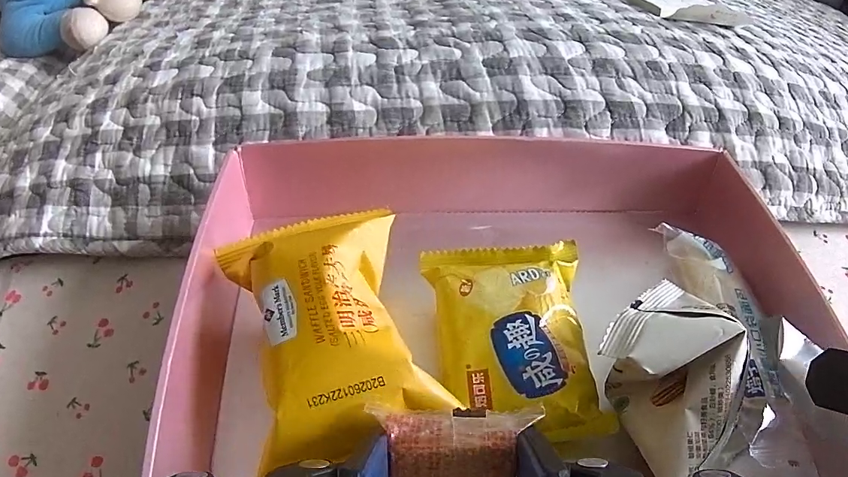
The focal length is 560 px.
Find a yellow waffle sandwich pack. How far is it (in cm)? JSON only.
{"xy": [326, 342], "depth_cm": 17.0}
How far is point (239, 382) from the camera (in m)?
0.209
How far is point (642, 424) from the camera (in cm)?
17.5
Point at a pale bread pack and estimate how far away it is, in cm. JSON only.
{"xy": [709, 266], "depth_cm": 22.9}
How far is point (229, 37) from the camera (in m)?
0.332
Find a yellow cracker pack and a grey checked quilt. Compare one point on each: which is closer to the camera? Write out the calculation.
Yellow cracker pack: pixel (515, 342), depth ≈ 19.6 cm
Grey checked quilt: pixel (455, 48), depth ≈ 30.6 cm
Compare the depths: 19.6 < 30.6
Closer to the camera: yellow cracker pack
